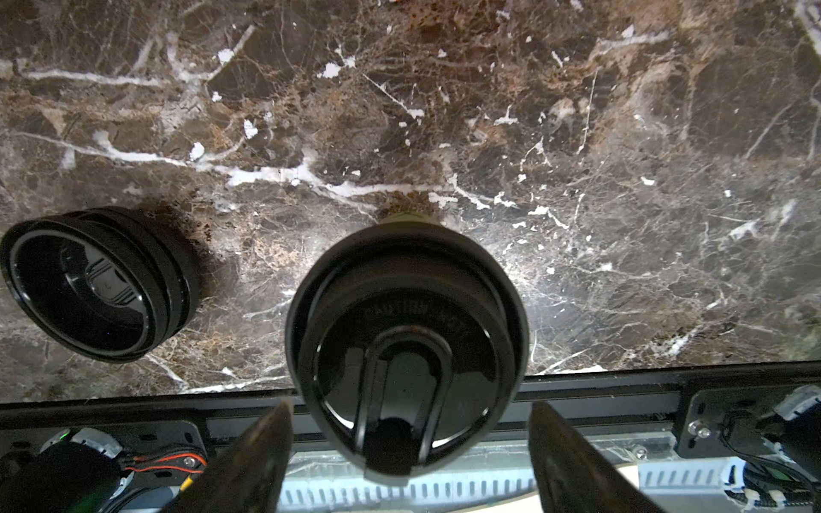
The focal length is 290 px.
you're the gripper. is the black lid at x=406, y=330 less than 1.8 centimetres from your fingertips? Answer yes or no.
no
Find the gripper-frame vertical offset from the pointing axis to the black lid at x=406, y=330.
up by 3.0 centimetres
